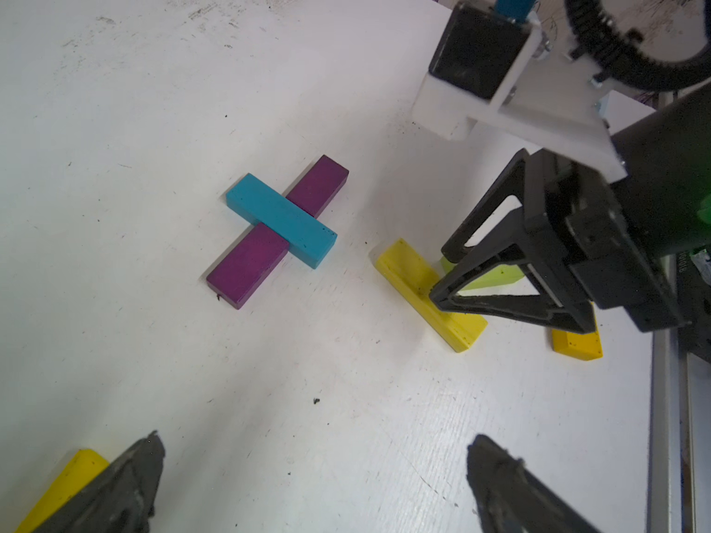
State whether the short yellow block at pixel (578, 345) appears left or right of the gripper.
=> right
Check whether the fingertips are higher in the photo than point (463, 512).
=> yes
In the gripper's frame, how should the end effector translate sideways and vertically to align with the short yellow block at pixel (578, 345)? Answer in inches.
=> 7.9in right / 2.5in down
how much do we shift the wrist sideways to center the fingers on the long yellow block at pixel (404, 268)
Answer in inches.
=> 2.8in right
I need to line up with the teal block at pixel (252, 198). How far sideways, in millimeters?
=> 49mm left
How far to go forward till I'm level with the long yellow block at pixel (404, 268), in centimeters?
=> 15.7cm
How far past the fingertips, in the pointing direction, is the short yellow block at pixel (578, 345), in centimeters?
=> 12.7cm
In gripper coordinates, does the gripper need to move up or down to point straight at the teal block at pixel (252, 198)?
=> up
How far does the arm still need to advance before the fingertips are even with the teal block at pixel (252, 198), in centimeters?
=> 18.6cm
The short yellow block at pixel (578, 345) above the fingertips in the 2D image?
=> yes
